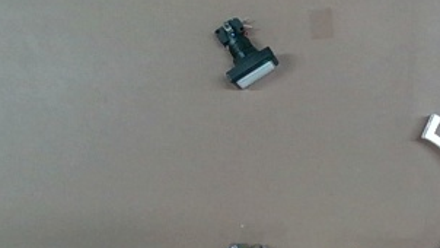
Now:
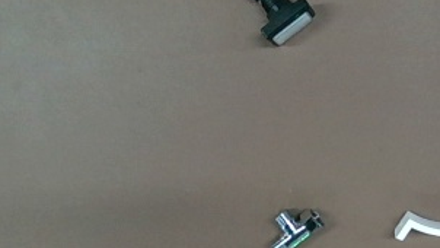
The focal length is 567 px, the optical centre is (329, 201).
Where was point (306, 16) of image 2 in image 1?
[270, 64]
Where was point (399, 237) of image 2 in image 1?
out of view
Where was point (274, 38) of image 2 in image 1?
[238, 82]
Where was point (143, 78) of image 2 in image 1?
[108, 107]
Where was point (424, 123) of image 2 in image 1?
[373, 172]
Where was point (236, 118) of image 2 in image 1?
[196, 153]
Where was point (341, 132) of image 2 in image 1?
[295, 174]
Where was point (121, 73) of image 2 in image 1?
[87, 101]
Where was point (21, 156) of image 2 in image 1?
out of view
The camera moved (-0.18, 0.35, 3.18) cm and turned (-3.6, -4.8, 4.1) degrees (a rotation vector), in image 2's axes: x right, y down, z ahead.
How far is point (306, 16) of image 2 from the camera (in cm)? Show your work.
Match in image 1: (270, 64)
Lens distortion: small
With the camera's turn undone = (270, 64) rotated by (3.6, 4.8, -4.1) degrees = (306, 30)
Parallax in y = 30 - 16 = 14 px
Pixels from centre = 30 - 201 = -171 px
Depth = (focal length · move down - pixels from centre · move ahead) / parallax = (567 · 0.35 - (-171) · 3.18) / 14 = (198.45 - (-543.78)) / 14 = 742.23 / 14 = 53.0 cm
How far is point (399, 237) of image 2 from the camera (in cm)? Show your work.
Match in image 1: out of view, so can't triangulate
Estimated depth ≈ 56.4 cm
